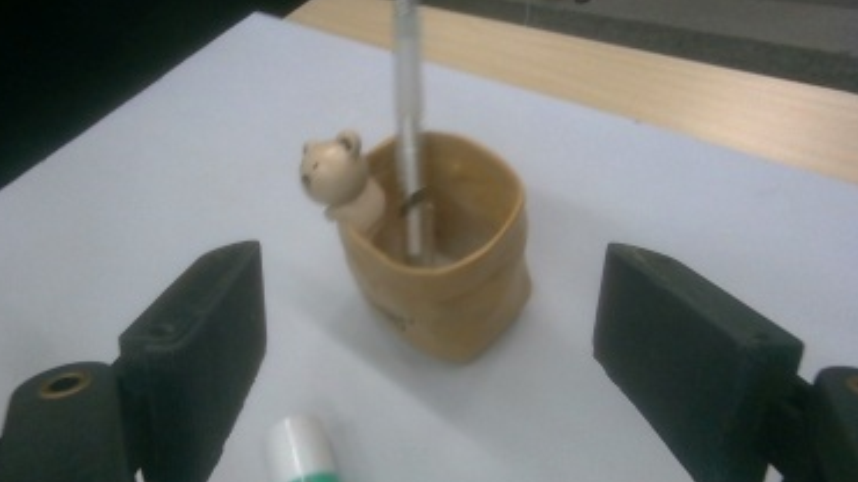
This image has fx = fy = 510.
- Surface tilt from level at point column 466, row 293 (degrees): 88 deg
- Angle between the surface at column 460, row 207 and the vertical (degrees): 9 deg
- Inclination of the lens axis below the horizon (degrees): 51 deg
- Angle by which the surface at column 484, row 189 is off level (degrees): 81 deg
